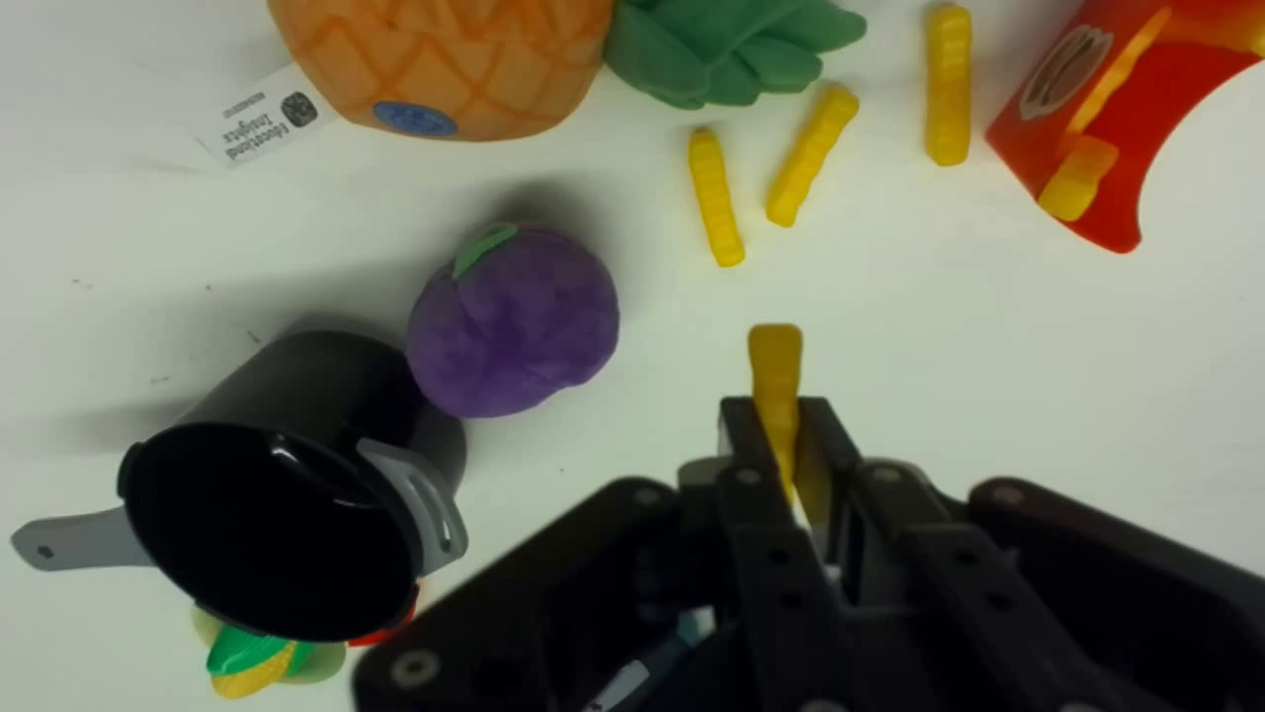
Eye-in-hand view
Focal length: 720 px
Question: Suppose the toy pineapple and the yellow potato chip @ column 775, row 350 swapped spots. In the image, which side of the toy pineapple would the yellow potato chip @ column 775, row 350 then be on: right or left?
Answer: left

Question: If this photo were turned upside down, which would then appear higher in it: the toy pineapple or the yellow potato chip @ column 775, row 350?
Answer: the yellow potato chip

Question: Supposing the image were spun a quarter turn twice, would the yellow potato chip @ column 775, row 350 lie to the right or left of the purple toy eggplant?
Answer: left

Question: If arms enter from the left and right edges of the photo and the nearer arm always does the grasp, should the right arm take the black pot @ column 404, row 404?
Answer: no

